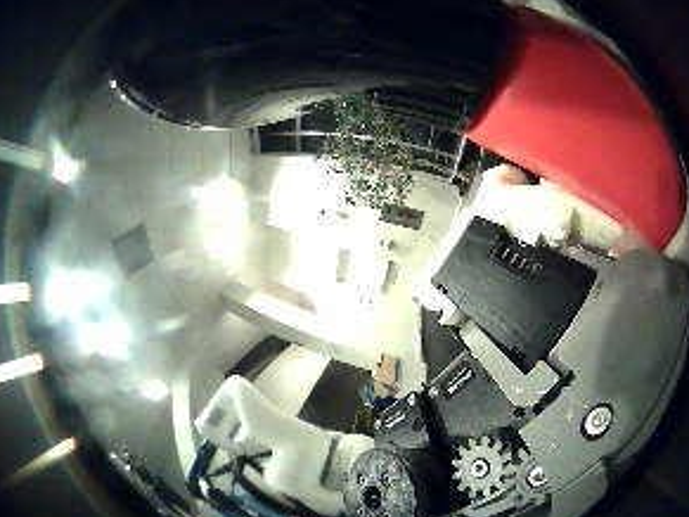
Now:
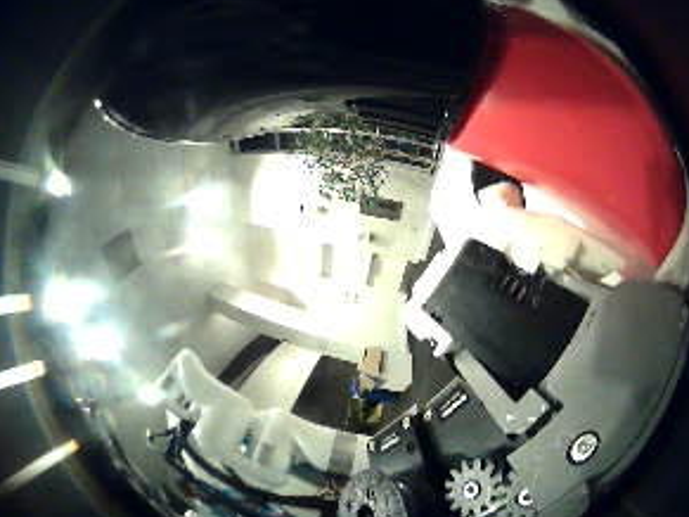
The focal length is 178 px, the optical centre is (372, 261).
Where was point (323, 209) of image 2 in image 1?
[343, 215]
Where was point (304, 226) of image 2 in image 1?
[323, 230]
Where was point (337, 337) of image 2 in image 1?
[350, 342]
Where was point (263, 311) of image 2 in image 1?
[276, 313]
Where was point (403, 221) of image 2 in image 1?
[423, 231]
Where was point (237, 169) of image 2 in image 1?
[257, 170]
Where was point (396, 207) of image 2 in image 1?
[417, 216]
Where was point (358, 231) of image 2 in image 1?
[377, 237]
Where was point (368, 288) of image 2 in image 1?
[383, 294]
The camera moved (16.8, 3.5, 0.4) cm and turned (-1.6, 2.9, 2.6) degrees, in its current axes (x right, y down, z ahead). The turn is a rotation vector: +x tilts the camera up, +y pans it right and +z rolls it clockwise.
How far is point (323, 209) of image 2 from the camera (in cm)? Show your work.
Match in image 1: (343, 215)
Lens distortion: small
With the camera's turn undone = (343, 215) rotated by (1.6, -2.9, -2.6) degrees = (331, 211)
Disparity in x = 331 - 323 = 8 px, too small to triangulate
Depth ≈ 315.5 cm
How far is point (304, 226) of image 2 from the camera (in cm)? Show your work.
Match in image 1: (323, 230)
Lens distortion: small
With the camera's turn undone = (323, 230) rotated by (1.6, -2.9, -2.6) degrees = (311, 227)
Disparity in x = 311 - 304 = 7 px, too small to triangulate
Depth ≈ 330.4 cm
